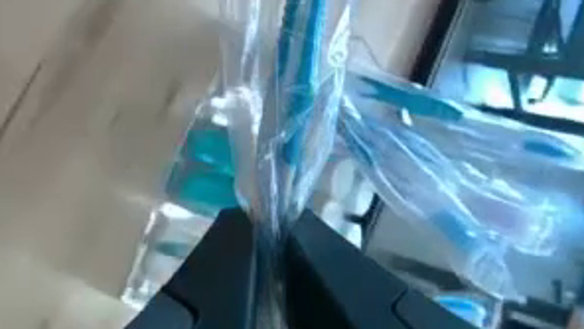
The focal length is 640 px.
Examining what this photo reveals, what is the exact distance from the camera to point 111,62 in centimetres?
30.6

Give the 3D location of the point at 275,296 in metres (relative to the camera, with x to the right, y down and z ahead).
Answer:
(-0.003, 0.019, 0.096)

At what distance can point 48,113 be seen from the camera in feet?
0.924

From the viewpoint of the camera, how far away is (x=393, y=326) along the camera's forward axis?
0.227 ft

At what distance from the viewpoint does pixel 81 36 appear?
11.26 inches

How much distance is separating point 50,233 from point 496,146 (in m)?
0.242

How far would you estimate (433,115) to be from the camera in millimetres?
376

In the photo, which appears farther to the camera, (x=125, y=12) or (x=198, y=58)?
(x=198, y=58)

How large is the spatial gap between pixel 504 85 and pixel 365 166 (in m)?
3.291

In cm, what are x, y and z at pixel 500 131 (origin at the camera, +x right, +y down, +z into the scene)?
(11.4, -1.9, 37.3)

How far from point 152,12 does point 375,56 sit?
27.5 centimetres

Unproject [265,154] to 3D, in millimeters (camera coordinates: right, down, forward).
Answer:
(-4, -2, 97)

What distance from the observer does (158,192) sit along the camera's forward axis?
0.361 m

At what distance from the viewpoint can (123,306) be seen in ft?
1.180

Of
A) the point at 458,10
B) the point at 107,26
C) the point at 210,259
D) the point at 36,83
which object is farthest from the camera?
the point at 458,10

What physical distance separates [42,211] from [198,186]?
9.4 cm

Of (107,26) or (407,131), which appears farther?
(407,131)

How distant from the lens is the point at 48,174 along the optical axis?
291 millimetres

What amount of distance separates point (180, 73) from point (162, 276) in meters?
0.115

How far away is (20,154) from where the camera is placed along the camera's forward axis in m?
0.275

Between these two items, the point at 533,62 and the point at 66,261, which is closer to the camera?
the point at 66,261

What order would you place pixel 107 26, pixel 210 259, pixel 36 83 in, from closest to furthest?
pixel 210 259, pixel 36 83, pixel 107 26

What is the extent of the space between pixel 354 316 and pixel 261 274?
2.3 cm
